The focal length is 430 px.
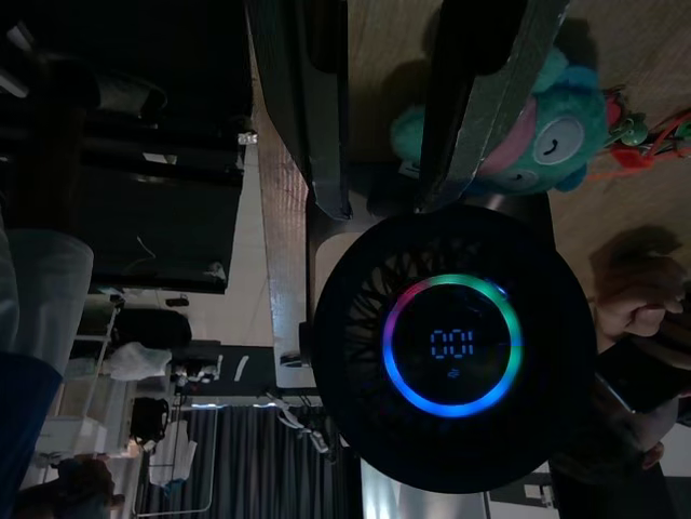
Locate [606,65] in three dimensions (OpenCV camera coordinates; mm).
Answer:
(115, -90, 194)

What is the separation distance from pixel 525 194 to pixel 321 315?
14.1 cm

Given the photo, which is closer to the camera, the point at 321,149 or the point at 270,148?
the point at 321,149

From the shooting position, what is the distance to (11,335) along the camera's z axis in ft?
2.15

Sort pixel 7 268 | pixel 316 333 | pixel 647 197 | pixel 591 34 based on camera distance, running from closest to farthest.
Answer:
pixel 316 333 < pixel 591 34 < pixel 647 197 < pixel 7 268

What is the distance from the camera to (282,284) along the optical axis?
424 millimetres

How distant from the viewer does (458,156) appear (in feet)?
0.26

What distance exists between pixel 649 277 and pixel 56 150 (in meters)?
1.01

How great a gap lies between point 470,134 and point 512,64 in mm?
14

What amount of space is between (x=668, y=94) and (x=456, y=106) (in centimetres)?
20.2

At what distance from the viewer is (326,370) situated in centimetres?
13.4

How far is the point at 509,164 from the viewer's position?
7.75 inches

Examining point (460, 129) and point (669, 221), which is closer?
point (460, 129)

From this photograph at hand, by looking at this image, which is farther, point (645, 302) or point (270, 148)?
point (645, 302)

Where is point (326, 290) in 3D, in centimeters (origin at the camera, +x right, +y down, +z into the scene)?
(-0.7, 0.8, 13.5)

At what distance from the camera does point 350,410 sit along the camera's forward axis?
0.438 feet

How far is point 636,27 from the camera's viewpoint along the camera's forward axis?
0.18m

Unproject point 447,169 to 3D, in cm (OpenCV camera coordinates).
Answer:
(1.9, -1.9, 8.5)

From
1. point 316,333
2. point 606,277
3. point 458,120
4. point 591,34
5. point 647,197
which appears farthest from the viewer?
point 606,277

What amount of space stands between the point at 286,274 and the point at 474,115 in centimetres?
33.9

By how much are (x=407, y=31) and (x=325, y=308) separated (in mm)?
114

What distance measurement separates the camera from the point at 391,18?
16.3cm

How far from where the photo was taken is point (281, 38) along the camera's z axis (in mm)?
60
